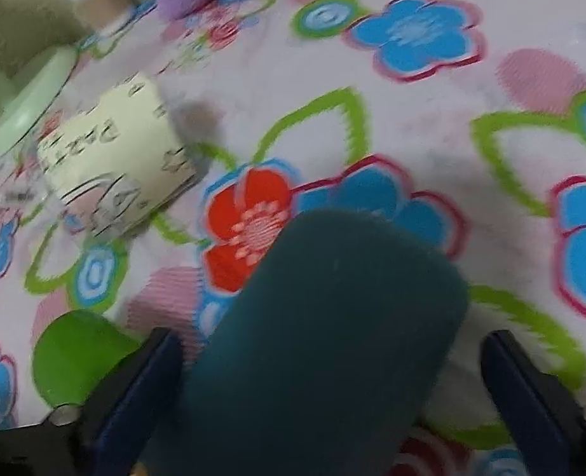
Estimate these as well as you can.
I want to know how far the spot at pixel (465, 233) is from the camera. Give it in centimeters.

About 14.4 cm.

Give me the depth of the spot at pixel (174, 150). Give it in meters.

Depth: 0.171 m.

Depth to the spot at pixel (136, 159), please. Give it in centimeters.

Roughly 16.3 cm.

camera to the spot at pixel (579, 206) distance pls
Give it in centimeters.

It's 13.1 cm away.

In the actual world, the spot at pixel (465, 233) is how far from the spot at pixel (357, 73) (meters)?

About 0.114 m apart.

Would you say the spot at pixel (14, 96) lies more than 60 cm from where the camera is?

No

